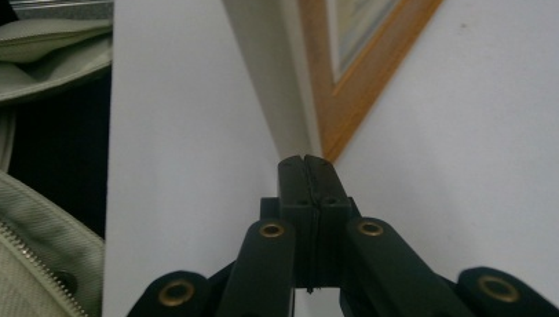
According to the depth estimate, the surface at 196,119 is 0.146 m from the camera.
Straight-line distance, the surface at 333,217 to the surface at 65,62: 0.270 m.
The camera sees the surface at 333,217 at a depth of 0.075 m.
